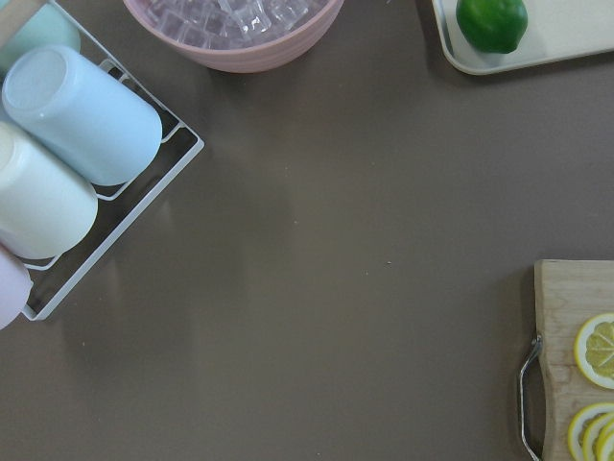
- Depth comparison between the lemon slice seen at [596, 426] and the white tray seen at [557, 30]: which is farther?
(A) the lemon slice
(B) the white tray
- B
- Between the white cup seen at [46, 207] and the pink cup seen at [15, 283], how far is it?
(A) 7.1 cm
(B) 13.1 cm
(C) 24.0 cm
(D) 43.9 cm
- A
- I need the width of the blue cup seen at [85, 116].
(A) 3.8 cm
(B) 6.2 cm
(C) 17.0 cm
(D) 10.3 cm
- B
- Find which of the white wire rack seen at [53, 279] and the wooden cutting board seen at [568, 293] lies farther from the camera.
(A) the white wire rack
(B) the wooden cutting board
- A
